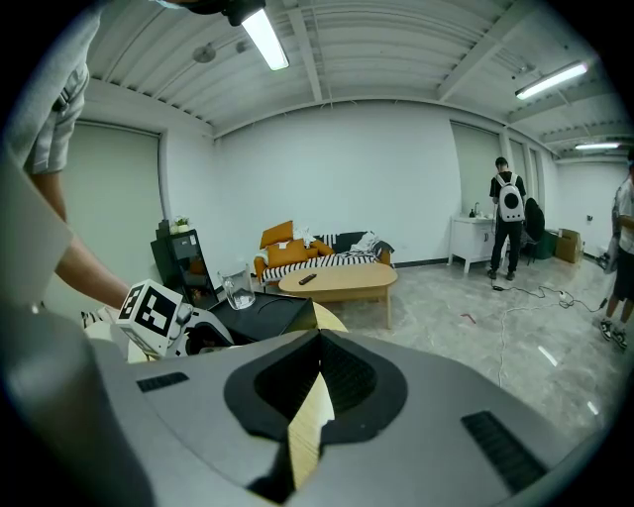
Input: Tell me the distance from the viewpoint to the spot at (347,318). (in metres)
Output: 1.38 m
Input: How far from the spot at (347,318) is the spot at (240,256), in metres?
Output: 2.21 m
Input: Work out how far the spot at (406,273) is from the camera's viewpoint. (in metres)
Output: 2.08 m
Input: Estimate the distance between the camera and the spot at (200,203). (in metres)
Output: 1.90 m
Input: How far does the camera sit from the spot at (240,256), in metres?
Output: 2.61 m
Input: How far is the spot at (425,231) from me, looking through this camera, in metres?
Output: 2.11 m
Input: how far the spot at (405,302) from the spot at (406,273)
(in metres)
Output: 0.78 m
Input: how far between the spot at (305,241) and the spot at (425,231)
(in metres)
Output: 1.92 m
